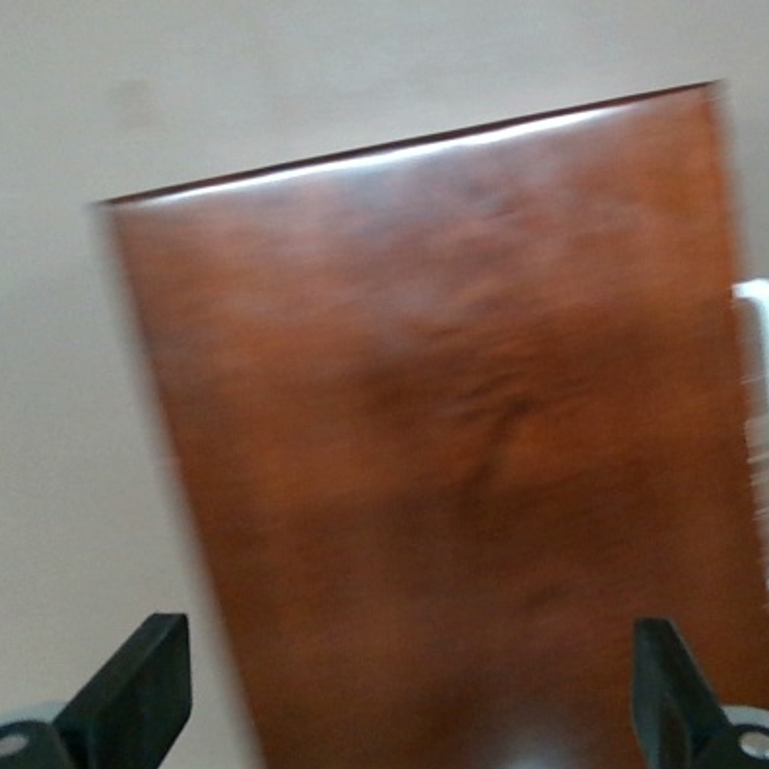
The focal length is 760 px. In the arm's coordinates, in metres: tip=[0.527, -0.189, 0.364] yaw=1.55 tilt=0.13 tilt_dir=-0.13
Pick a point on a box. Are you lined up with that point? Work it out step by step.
Box: pixel (455, 461)
Spot straight below the gripper: (441, 414)
Gap right in the image ≈ 0.005 m
Gap up in the image ≈ -0.021 m
Image right, in the arm's axes = (cos(yaw), sin(yaw)) = (cos(1.55), sin(1.55)) = (0.021, 1.000)
Image up, in the arm's axes = (-sin(yaw), cos(yaw)) = (-1.000, 0.021)
Move = gap right · image right + gap up · image up = 0.005 · (0.021, 1.000) + (-0.021) · (-1.000, 0.021) = (0.021, 0.005) m
Target = tip + move = (0.527, -0.189) + (0.021, 0.005) = (0.548, -0.184) m
Length of the move = √(0.021² + 0.005²) = 0.022 m
Lined up (within 0.02 m)? 0.022 ≥ 0.02, so no
